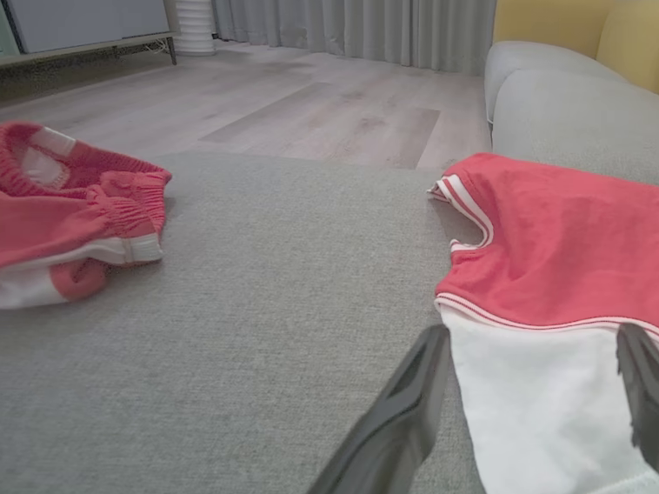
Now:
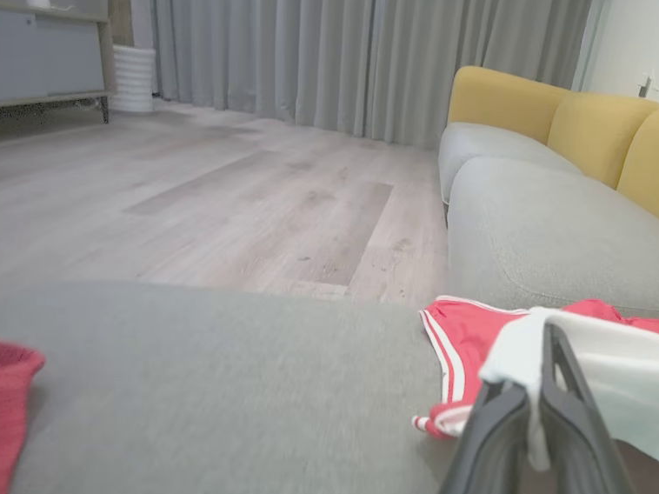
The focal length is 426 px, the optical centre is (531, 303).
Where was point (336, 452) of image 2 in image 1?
[385, 235]
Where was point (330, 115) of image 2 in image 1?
[378, 45]
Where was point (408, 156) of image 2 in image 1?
[455, 82]
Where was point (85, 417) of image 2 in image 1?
[205, 210]
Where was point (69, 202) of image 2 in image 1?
[153, 133]
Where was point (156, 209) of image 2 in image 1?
[228, 137]
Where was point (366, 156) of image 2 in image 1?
[414, 84]
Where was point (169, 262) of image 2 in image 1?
hidden
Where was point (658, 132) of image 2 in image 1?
out of view
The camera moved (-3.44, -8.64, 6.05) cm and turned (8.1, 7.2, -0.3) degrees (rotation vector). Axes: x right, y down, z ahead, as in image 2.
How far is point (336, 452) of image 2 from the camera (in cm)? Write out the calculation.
Same point in image 1: (385, 235)
Lens distortion: small
With the camera's turn undone = (385, 235) rotated by (-8.1, -7.2, 0.3) degrees = (325, 293)
Parallax in y = 293 - 452 = -159 px
Pixels from centre = 293 - 303 = -10 px
Depth = (focal length * move down - pixels from centre * move ahead) / parallax = (426 * (-8.64) - (-10) * 6.05) / (-159) = (-3680.64 - (-60.5)) / (-159) = -3620.14 / (-159) = 22.8 cm
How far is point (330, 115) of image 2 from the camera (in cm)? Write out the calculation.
Same point in image 1: (378, 45)
Lens distortion: small
With the camera's turn undone = (378, 45) rotated by (-8.1, -7.2, 0.3) degrees = (329, 110)
Parallax in y = 110 - 115 = -5 px, too small to triangulate
Estimated depth ≈ 325.4 cm
